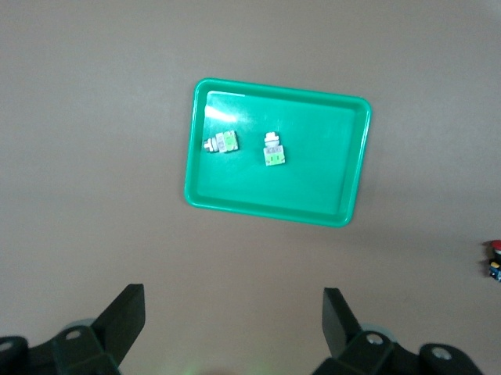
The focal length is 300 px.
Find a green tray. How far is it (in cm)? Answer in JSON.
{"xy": [321, 126], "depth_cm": 59.5}
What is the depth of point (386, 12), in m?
0.555
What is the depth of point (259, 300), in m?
0.666
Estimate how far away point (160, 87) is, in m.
0.599
